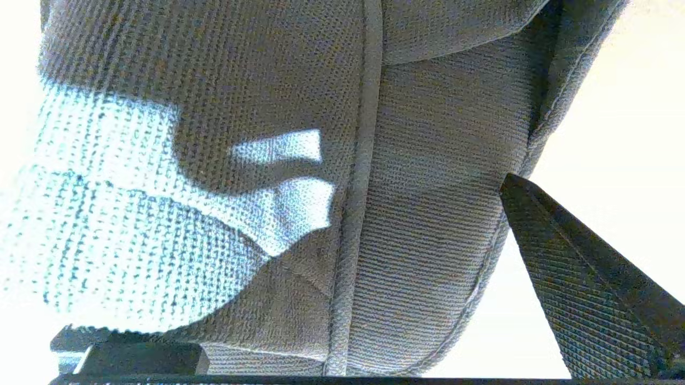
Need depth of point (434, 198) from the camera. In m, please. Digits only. 0.130
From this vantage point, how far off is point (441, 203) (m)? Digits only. 0.130
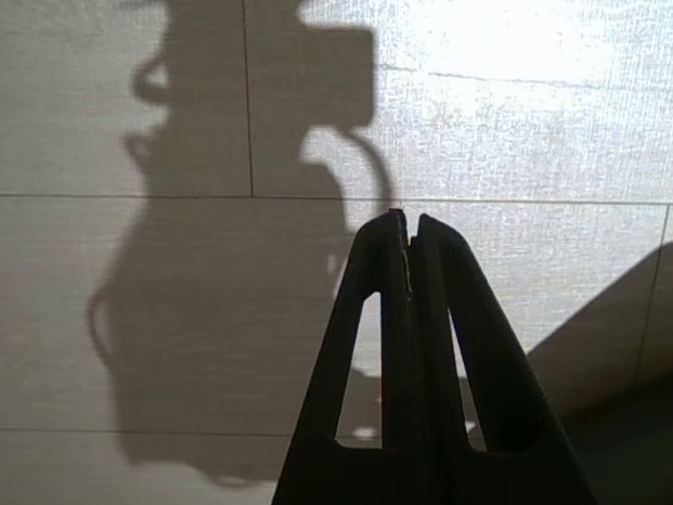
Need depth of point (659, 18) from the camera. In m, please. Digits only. 0.443
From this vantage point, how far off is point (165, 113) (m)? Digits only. 0.476
